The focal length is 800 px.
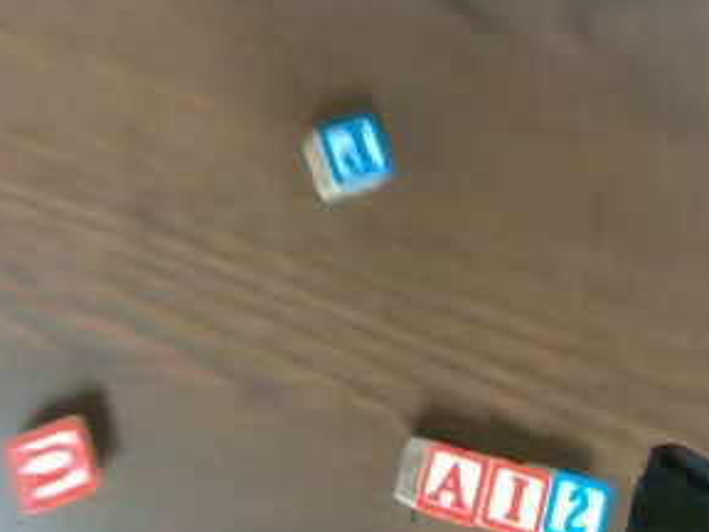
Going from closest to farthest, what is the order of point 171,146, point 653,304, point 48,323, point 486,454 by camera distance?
point 48,323, point 171,146, point 486,454, point 653,304

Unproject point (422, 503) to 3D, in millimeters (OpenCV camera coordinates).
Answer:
(28, 103, 365)

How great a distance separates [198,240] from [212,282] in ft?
0.070

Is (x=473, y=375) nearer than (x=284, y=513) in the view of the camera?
No

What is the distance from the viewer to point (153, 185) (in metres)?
0.377

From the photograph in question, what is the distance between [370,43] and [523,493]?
0.231m

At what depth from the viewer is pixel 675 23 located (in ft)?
1.538

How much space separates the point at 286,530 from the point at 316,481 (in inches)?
1.02

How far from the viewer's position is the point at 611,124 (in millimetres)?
450

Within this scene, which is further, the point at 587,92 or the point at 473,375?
the point at 587,92

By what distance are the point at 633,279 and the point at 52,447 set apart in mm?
303

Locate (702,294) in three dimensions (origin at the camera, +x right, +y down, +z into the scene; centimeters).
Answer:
(18.4, 1.4, 45.3)

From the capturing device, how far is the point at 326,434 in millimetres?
388

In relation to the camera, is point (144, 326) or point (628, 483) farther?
point (628, 483)

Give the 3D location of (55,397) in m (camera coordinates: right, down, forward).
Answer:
(-0.136, 0.060, 0.355)

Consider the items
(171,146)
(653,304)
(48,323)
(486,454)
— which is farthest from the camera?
(653,304)

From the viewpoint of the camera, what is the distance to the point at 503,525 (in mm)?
375

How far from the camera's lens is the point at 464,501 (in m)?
0.371

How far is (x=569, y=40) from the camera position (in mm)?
449

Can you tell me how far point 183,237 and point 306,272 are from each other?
0.062 meters

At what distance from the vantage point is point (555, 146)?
1.440 feet

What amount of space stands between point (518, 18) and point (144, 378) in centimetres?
27.5

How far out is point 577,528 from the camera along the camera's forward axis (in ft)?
1.258
